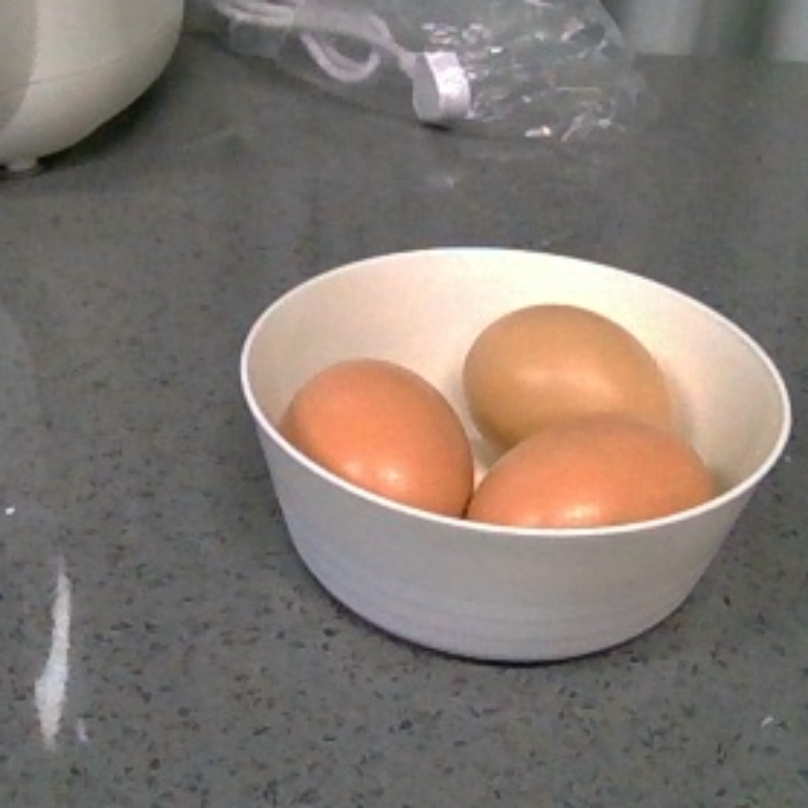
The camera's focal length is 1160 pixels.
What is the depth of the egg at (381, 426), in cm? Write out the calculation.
Physical size ≈ 4.3 cm
Endpoints: (301, 386), (473, 472)
Apparent size = sqrt((473 - 301)^2 + (472 - 386)^2) = 192 px
Distance = focal length * physical size / apparent size = 1160 * 4.3 / 192 = 26.0 cm
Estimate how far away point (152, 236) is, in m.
0.424
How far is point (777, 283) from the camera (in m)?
0.402
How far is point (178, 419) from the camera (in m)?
0.319
